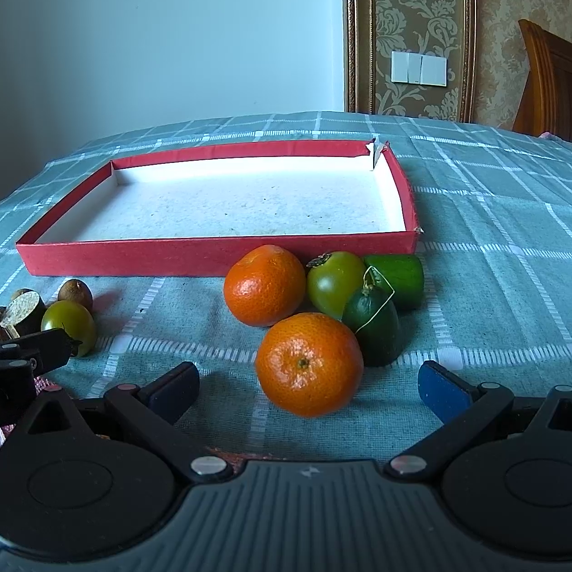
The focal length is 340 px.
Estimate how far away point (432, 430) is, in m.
0.132
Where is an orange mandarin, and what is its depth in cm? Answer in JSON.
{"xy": [309, 363], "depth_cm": 12.6}
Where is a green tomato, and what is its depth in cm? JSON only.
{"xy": [336, 283], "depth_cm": 17.4}
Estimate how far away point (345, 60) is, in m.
0.723
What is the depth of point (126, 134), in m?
0.632
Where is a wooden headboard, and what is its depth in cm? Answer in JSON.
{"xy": [563, 94], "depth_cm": 78.5}
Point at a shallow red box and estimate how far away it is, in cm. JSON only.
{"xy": [140, 256], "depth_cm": 21.0}
